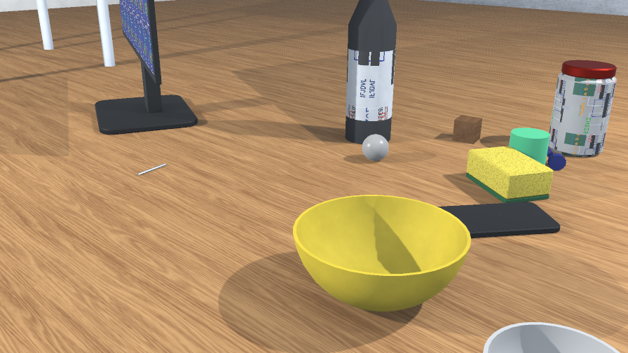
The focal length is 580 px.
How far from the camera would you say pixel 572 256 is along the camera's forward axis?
604 mm

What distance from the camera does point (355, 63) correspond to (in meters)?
0.905

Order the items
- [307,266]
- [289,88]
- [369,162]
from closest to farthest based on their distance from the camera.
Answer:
[307,266]
[369,162]
[289,88]

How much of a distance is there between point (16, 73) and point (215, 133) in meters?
0.753

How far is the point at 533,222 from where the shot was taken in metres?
0.660

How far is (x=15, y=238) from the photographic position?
2.080ft

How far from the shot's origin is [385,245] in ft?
1.928

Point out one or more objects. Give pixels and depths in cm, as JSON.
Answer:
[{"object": "sponge", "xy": [509, 174], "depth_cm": 71.3}, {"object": "block", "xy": [467, 129], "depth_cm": 94.6}, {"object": "ball", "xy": [375, 147], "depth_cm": 84.7}, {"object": "bowl", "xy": [380, 249], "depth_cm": 58.6}]

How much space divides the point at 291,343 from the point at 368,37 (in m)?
0.547

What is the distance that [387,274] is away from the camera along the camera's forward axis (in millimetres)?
449

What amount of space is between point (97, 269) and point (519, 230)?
0.450m

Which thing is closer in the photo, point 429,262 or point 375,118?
point 429,262

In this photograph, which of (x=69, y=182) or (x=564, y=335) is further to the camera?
(x=69, y=182)

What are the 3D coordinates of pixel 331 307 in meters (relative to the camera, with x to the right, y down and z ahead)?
(0.016, 0.117, 0.515)

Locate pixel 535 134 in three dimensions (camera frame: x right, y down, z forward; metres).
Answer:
(0.307, -0.058, 0.805)

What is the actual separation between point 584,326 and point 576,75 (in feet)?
1.586

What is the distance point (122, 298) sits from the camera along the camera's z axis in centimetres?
52.8

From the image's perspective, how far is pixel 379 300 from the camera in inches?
18.37
